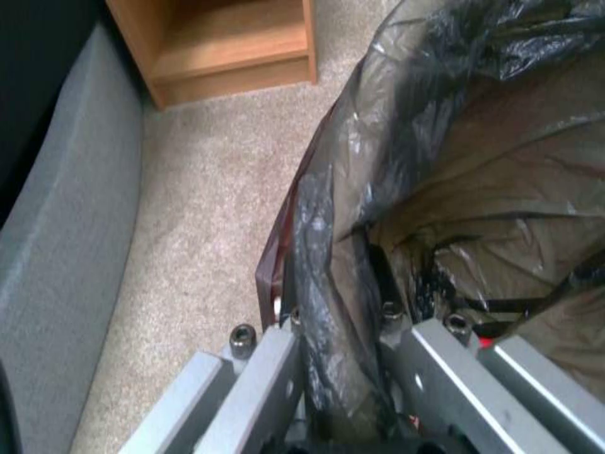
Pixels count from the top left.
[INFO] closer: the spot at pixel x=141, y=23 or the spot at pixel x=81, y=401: The spot at pixel x=81, y=401.
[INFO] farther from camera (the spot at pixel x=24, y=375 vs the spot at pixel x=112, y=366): The spot at pixel x=112, y=366.
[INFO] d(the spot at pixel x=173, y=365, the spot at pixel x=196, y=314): 0.067 meters.
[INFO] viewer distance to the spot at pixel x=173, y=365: 0.485 meters.
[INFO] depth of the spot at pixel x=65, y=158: 0.450 meters.
